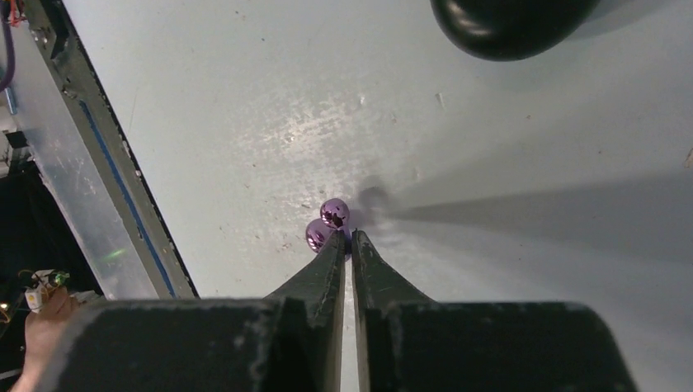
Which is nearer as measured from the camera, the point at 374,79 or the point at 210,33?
the point at 374,79

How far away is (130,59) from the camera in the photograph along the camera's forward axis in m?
0.257

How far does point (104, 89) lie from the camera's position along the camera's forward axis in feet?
1.025

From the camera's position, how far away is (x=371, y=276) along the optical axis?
0.305ft

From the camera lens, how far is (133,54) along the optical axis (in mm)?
251

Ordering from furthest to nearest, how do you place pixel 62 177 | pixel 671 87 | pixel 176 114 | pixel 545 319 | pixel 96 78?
pixel 62 177 > pixel 96 78 > pixel 176 114 > pixel 671 87 > pixel 545 319

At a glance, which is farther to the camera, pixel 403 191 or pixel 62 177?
pixel 62 177

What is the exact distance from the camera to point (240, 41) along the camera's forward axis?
171 mm

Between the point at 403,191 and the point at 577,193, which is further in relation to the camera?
the point at 403,191

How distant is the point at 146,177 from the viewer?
12.87 inches

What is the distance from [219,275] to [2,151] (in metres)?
0.757

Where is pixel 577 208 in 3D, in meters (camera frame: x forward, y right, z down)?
(0.102, 0.068, 0.004)

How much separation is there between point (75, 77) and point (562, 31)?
41.3 centimetres

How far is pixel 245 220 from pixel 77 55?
239 millimetres

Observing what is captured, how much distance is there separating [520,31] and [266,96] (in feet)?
0.407

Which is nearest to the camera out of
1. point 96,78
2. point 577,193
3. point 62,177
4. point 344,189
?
point 577,193

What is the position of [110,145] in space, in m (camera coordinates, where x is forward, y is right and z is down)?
(0.354, -0.236, -0.050)

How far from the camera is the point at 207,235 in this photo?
0.285 m

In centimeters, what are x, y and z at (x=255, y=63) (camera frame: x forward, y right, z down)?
(17.0, -4.4, -6.4)

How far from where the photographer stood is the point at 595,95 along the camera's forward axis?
8.9cm

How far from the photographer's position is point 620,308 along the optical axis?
0.104 m
